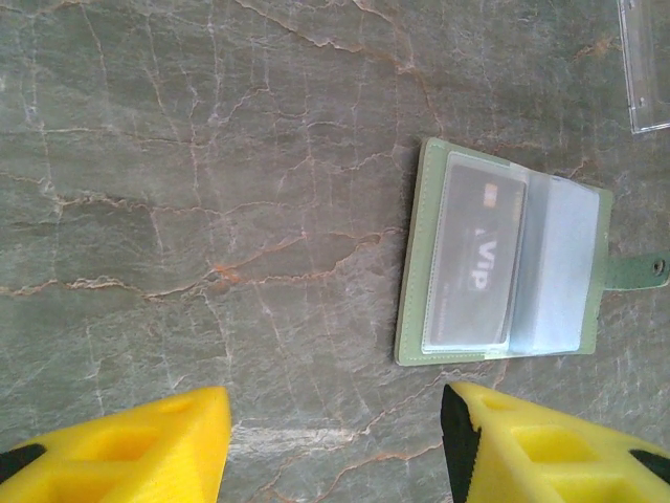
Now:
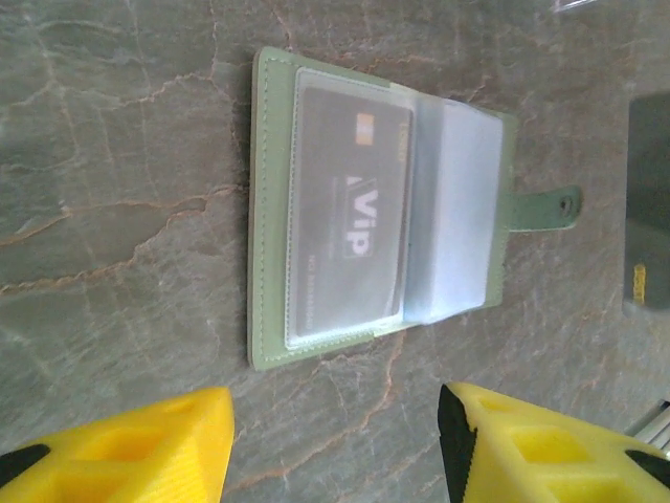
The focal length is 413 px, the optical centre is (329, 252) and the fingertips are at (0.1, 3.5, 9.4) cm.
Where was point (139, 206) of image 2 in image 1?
[341, 236]
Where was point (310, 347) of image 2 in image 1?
[437, 355]
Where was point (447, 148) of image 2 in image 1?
[552, 213]
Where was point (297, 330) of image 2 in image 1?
[431, 339]
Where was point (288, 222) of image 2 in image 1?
[433, 257]
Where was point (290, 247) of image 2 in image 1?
[432, 276]
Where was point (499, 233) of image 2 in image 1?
[594, 289]
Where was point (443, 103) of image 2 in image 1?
[550, 178]
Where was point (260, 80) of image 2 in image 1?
[425, 158]
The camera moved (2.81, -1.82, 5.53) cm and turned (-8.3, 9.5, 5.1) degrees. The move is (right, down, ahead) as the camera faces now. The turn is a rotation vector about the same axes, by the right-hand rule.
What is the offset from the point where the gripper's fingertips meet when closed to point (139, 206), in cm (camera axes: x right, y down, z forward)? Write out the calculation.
Same point in image 1: (341, 236)
Lens distortion: small
With the camera's turn undone = (341, 236) rotated by (8.3, -9.5, -5.1) degrees = (268, 177)
Shift in x = 268 − 139 = 129 px
Pixels from centre = 268 − 329 = -61 px
Depth = (focal length × move right − pixels from centre × move ahead) ÷ shift = (413 × 2.81 − (-61) × 5.53) ÷ 129 = (1160.53 − (-337.33)) ÷ 129 = 1497.86 ÷ 129 = 11.6 cm
Right of the camera = (x − centre x) × depth ÷ focal length = (139 − 329) × 11.6 ÷ 413 = -5.3 cm
Down from the camera = (y − centre y) × depth ÷ focal length = (206 − 252) × 11.6 ÷ 413 = -1.3 cm
From the fingertips = (right, down, depth) − fingertips = (-5.3, -1.3, 11.6) − (0.1, 3.5, 9.4) = (-5.4, -4.8, 2.2) cm
Would the fingertips close on that exact spot? no
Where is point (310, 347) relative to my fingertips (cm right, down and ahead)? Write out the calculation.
Same point in image 1: (437, 355)
Lens distortion: small
With the camera's turn undone = (437, 355) rotated by (8.3, -9.5, -5.1) degrees = (370, 285)
Shift in y = 285 − 347 = -62 px
Pixels from centre = 285 − 252 = 33 px
Depth = (focal length × move down − pixels from centre × move ahead) ÷ shift = (413 × (-1.82) − 33 × 5.53) ÷ (-62) = (-751.66 − 182.49) ÷ (-62) = -934.15 ÷ (-62) = 15.1 cm
Right of the camera = (x − centre x) × depth ÷ focal length = (310 − 329) × 15.1 ÷ 413 = -0.7 cm
Down from the camera = (y − centre y) × depth ÷ focal length = (347 − 252) × 15.1 ÷ 413 = 3.5 cm
From the fingertips = (right, down, depth) − fingertips = (-0.7, 3.5, 15.1) − (0.1, 3.5, 9.4) = (-0.8, 0.0, 5.7) cm
Would the fingertips close on that exact spot? no
